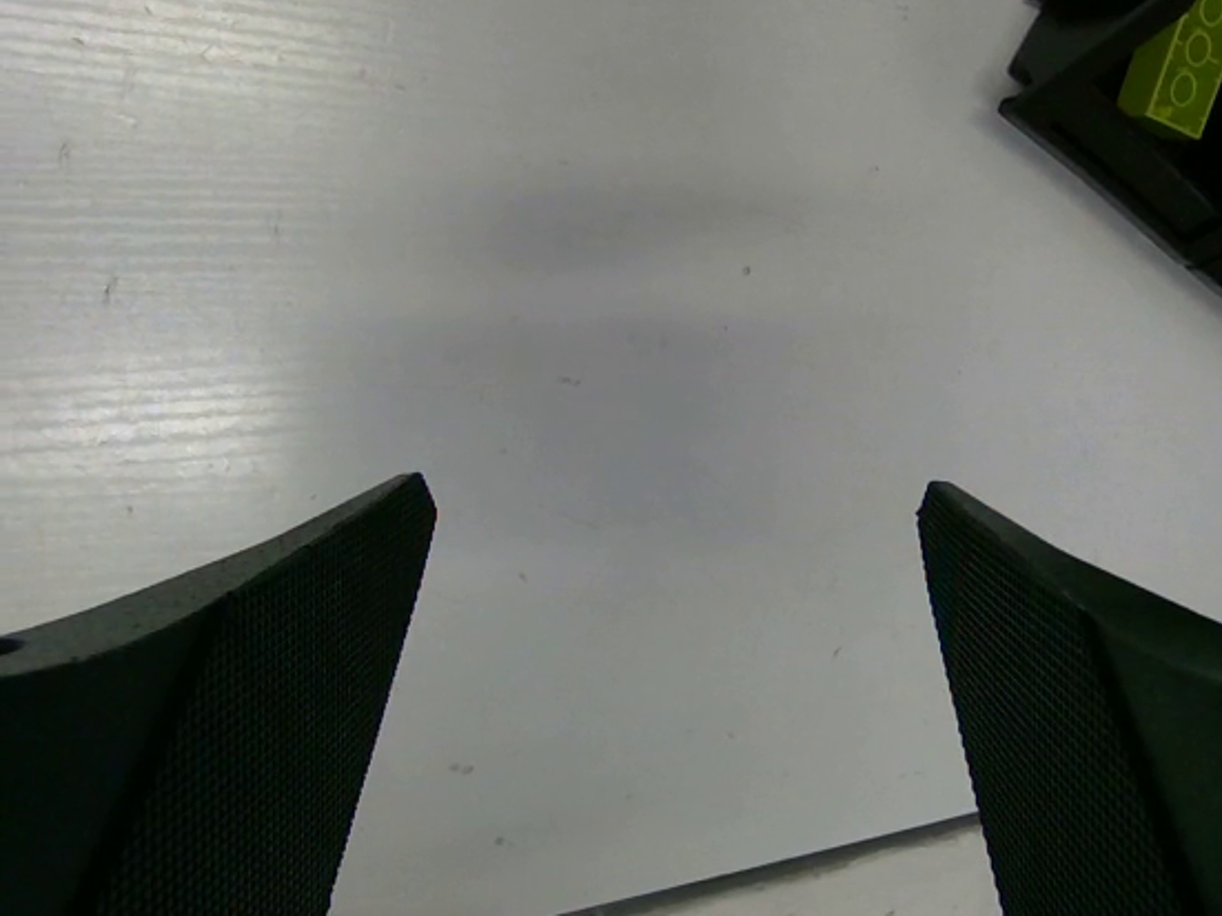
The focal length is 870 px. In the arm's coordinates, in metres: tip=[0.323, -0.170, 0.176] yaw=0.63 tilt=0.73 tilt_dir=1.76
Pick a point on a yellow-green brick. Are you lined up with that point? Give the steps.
Yellow-green brick: at (1180, 67)
Where the gripper would land if lowered vertically: (523, 336)
Offset right in the image ≈ 0.260 m
Offset up in the image ≈ 0.100 m
Image right, in the arm's axes = (cos(yaw), sin(yaw)) = (cos(0.63), sin(0.63)) = (0.808, 0.589)
Image up, in the arm's axes = (-sin(yaw), cos(yaw)) = (-0.589, 0.808)
Move = offset right × image right + offset up × image up = 0.260 × (0.808, 0.589) + 0.100 × (-0.589, 0.808) = (0.151, 0.234) m
Goal = tip + move = (0.323, -0.170) + (0.151, 0.234) = (0.474, 0.064) m
Length of the move = √(0.151² + 0.234²) = 0.278 m
Lined up (within 0.02 m)? 0.278 ≥ 0.02, so no
